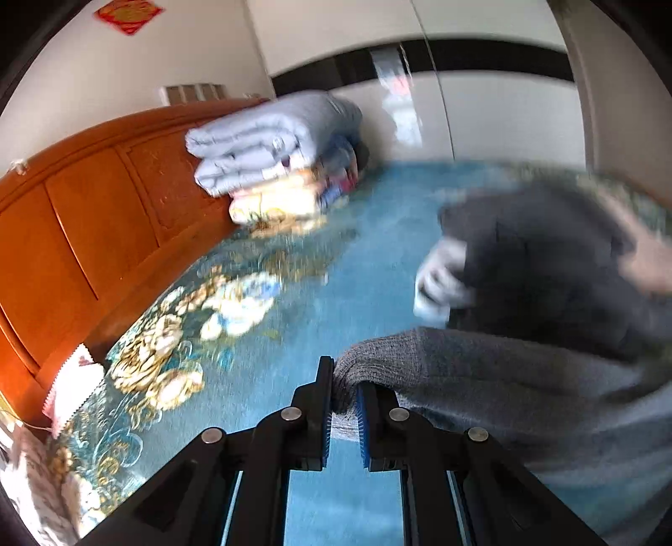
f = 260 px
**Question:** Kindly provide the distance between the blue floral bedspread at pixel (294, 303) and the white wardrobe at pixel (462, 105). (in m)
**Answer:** 1.591

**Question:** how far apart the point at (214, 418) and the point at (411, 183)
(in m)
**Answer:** 0.959

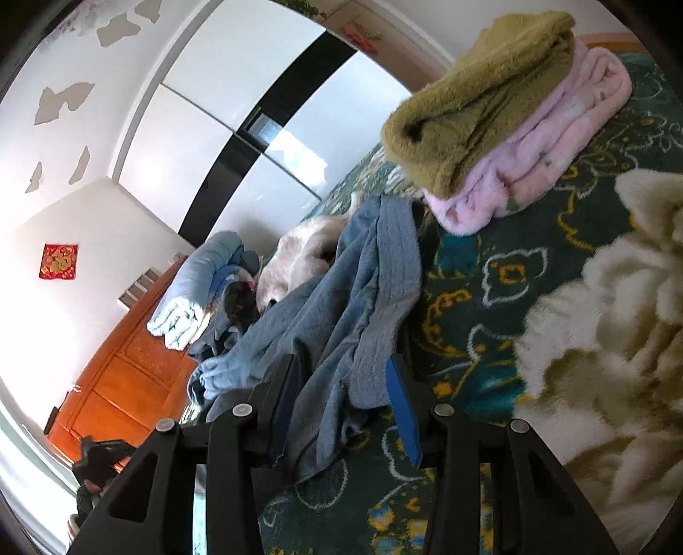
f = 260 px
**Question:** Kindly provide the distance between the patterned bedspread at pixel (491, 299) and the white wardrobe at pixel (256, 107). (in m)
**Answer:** 2.003

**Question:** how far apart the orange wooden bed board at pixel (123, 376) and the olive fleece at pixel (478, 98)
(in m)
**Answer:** 1.604

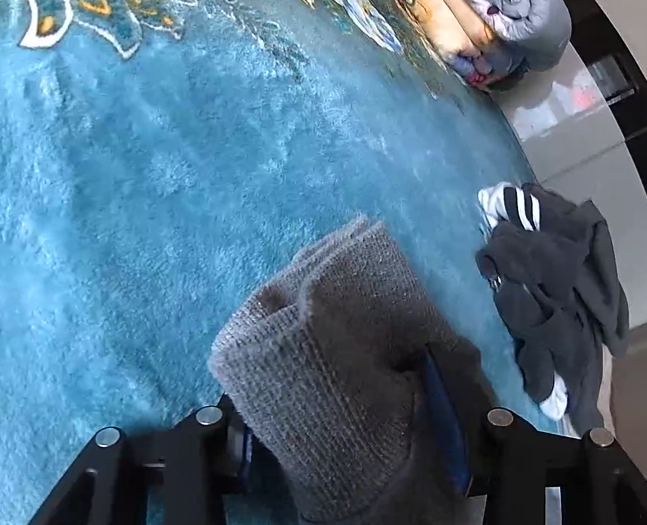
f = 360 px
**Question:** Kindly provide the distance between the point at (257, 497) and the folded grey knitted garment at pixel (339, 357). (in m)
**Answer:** 0.058

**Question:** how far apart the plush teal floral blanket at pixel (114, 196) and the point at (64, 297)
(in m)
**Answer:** 0.037

